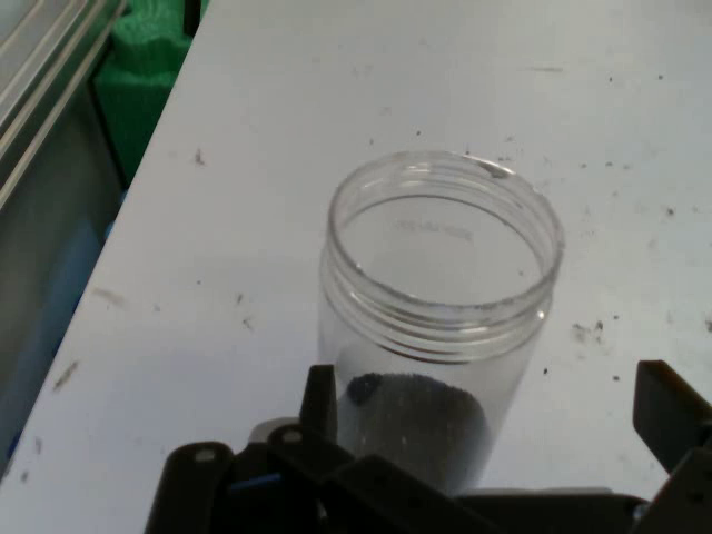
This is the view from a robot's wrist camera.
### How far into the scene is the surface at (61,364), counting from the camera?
36.0 cm

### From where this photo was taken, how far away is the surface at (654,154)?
48.1 cm

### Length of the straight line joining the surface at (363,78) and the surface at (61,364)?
31.6 cm

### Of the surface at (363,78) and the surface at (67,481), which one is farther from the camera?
the surface at (363,78)

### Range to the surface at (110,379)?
35.4 cm

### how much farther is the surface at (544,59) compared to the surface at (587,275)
15.5 cm

